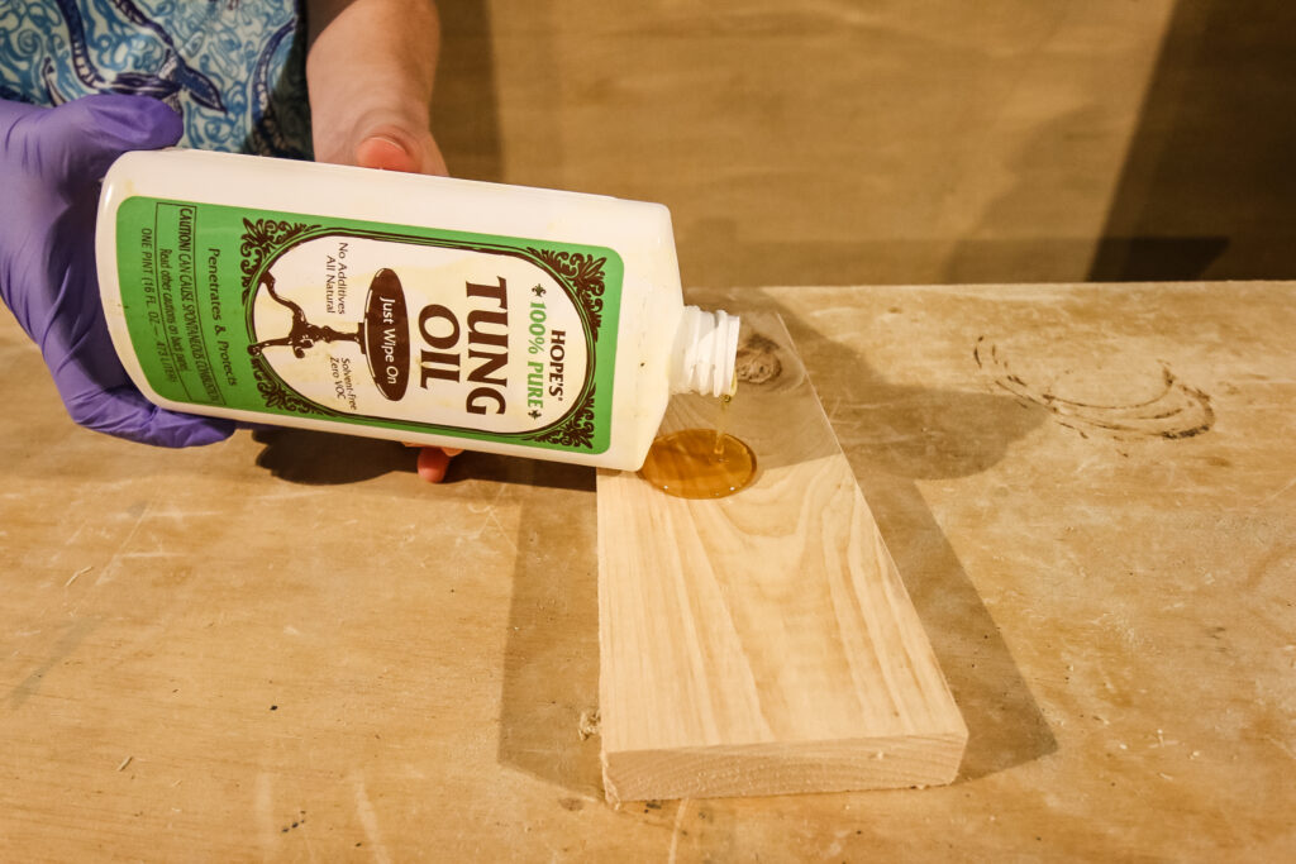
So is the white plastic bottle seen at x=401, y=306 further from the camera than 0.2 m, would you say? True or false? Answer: true
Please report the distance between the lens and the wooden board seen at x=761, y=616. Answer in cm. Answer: About 32.7 cm from the camera.
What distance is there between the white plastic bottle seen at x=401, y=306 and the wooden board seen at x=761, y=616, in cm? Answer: 14.4 cm or so.
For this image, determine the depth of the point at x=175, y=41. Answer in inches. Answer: 17.7 in, roughly.
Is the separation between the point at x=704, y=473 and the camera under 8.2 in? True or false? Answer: false
